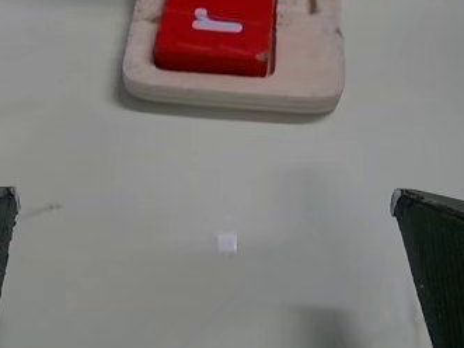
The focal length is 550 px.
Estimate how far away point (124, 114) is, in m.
0.151
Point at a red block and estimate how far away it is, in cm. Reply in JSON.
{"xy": [216, 28], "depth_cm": 15.1}
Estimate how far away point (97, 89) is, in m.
0.156
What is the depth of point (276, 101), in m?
0.145
